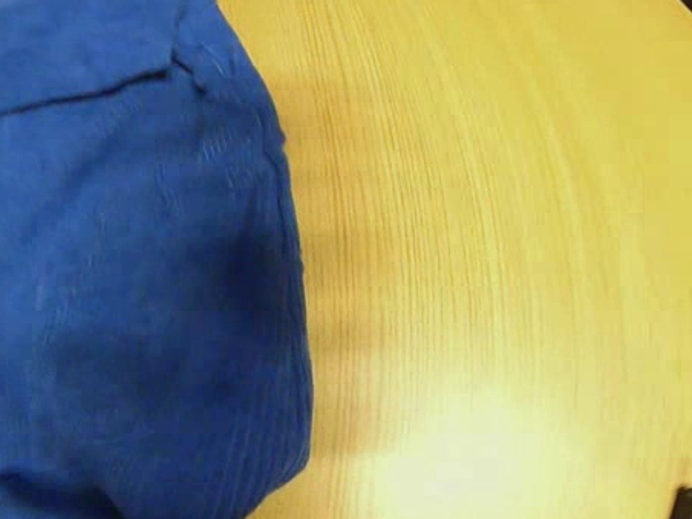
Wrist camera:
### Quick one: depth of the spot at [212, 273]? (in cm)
Roughly 22.6 cm from the viewpoint.

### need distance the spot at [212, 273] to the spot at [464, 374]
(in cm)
roughly 13.6 cm

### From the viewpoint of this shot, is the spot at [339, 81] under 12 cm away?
no

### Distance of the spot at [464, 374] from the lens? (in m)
The depth is 0.234 m.

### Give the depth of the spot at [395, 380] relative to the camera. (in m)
Around 0.231 m.

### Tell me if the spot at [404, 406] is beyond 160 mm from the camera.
yes

